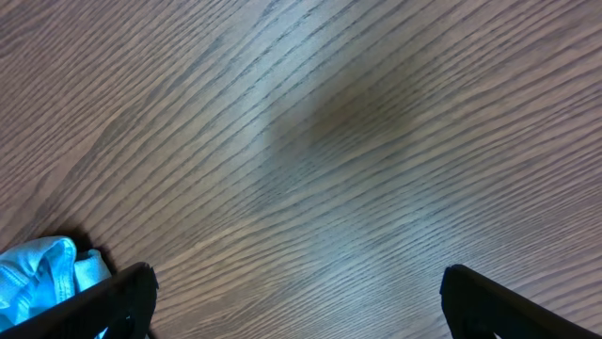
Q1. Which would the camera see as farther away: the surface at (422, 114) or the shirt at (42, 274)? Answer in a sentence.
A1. Comparing how far the surface at (422, 114) and the shirt at (42, 274) are from the camera, the farther is the shirt at (42, 274).

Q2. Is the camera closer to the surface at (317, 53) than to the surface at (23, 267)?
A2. yes

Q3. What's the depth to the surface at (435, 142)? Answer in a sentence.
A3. Looking through the camera, the surface at (435, 142) is about 21.7 centimetres away.

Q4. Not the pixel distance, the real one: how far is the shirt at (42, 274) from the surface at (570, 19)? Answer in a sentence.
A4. The segment joining the shirt at (42, 274) and the surface at (570, 19) has a length of 42.8 centimetres.

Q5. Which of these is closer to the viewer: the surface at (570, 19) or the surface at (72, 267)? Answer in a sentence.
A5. When the surface at (570, 19) and the surface at (72, 267) are compared by distance to the camera, the closer is the surface at (570, 19).

